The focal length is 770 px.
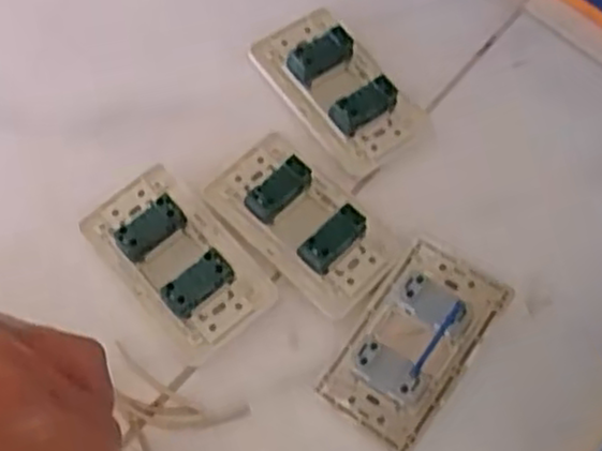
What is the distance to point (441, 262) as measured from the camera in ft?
1.534

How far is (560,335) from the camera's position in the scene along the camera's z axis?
47.0 cm

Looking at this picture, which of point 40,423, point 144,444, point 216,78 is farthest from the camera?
point 216,78

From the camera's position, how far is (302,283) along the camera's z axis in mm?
471

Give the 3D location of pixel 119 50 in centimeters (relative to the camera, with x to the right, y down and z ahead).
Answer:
(-12.4, -11.9, 52.6)

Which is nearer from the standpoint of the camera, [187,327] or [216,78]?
[187,327]

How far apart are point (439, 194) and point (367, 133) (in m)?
0.061

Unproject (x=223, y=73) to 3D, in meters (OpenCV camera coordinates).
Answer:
(-0.051, -0.102, 0.514)

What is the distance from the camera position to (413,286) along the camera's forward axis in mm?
442

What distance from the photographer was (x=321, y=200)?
49.3cm

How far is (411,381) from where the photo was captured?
16.64 inches

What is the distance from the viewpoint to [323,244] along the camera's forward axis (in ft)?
1.490

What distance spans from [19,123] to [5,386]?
0.339 meters

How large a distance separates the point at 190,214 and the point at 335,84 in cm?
12.9

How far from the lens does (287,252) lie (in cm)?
47.8

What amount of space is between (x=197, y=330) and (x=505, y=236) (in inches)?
7.89

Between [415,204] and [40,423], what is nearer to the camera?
[40,423]

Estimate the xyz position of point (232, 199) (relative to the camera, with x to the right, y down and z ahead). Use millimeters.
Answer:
(-43, -16, 482)

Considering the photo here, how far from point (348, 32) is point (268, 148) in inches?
3.62

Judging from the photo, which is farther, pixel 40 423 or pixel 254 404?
pixel 254 404

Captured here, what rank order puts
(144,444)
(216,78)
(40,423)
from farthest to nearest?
1. (216,78)
2. (144,444)
3. (40,423)

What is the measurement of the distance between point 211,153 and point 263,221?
6.6cm

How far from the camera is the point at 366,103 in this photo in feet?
1.613
